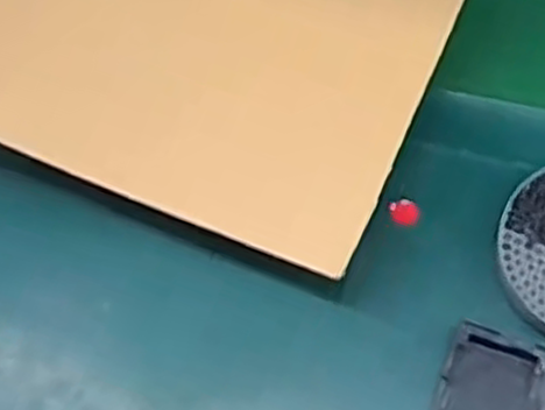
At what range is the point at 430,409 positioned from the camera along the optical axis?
475 mm

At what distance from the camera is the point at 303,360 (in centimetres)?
50.2

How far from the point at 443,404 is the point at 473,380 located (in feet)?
0.074

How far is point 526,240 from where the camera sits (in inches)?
19.68

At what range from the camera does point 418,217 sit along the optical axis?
530 millimetres

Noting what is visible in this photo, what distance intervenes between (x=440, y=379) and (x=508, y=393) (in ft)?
0.125

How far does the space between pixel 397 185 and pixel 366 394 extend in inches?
5.27

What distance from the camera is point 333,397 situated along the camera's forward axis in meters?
0.491

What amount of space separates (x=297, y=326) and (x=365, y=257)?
0.060m

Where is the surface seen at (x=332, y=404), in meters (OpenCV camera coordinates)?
(0.035, 0.116, 0.490)

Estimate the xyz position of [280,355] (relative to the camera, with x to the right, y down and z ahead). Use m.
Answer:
(0.005, 0.090, 0.504)

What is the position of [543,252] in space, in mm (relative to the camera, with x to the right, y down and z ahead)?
(162, 28, 497)

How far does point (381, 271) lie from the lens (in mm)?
518

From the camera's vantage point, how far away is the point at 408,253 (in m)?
0.522

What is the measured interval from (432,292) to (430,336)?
0.027 meters

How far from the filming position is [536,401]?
470 millimetres

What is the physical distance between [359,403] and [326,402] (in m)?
0.019

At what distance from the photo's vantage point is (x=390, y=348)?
497 mm
